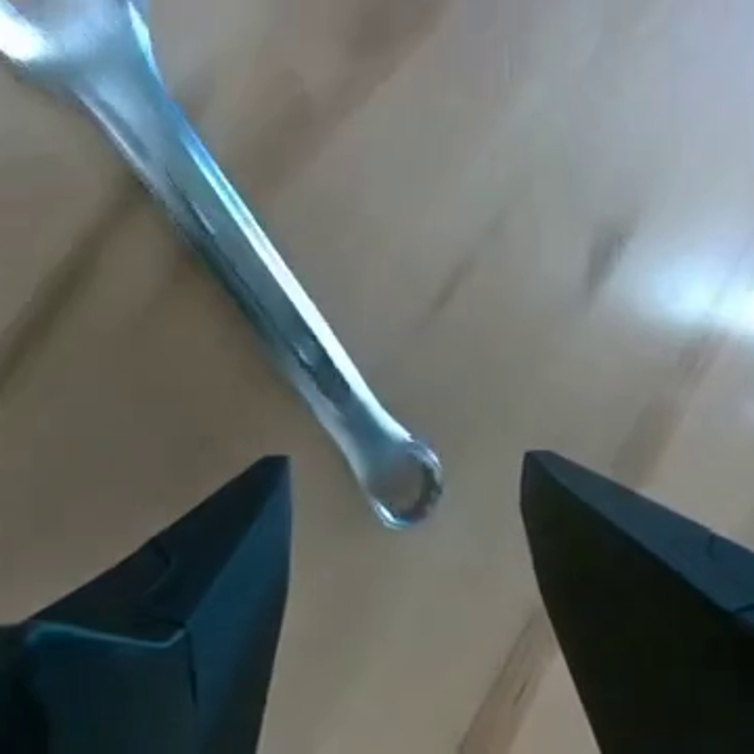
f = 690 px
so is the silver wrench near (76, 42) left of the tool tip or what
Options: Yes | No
Yes
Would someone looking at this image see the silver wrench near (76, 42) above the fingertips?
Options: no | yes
yes
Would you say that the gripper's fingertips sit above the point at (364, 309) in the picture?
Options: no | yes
no
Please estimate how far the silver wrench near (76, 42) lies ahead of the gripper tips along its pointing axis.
10mm.
